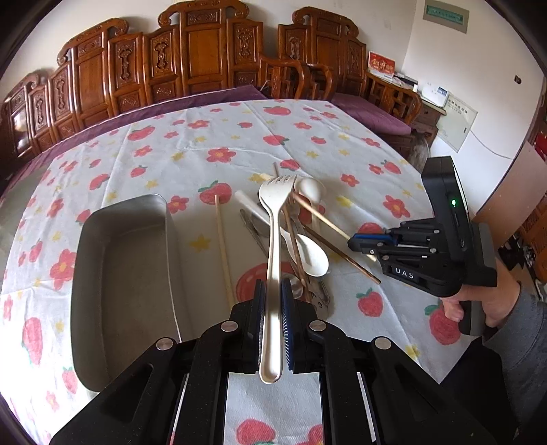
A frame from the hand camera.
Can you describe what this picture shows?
A black gripper holds a white spoon upright over a patterned tablecloth with a grey bin and a pile of utensils, while a person's hand holds another black device at the right.
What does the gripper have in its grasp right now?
A white spoon
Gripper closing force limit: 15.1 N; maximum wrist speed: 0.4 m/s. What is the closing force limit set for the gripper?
15.1 N
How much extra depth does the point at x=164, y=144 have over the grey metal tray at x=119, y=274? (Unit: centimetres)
approximately 18.1 cm
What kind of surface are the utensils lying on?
They are on a table covered with a white cloth patterned with red flowers and strawberries.
